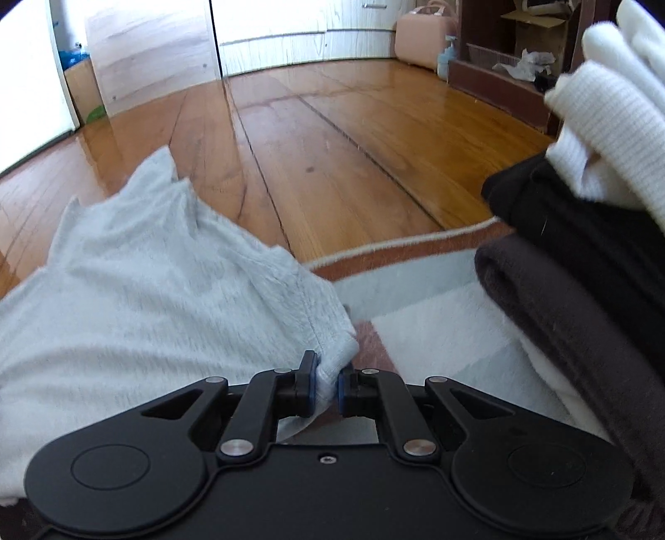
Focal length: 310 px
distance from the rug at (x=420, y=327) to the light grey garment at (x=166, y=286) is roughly 0.200 m
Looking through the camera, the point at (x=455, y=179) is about 0.334 m away.
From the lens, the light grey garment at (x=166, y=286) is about 0.233 m away.
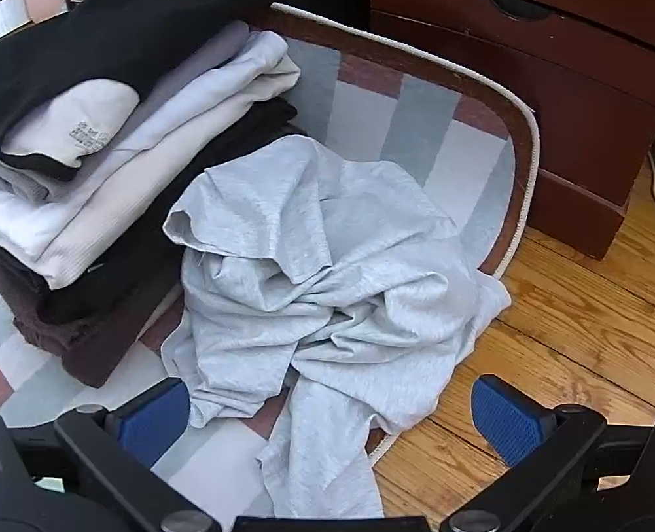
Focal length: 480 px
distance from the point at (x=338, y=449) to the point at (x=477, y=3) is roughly 0.447 m
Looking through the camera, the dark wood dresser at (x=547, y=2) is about 0.386 m away.
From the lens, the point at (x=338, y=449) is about 0.370 m away.
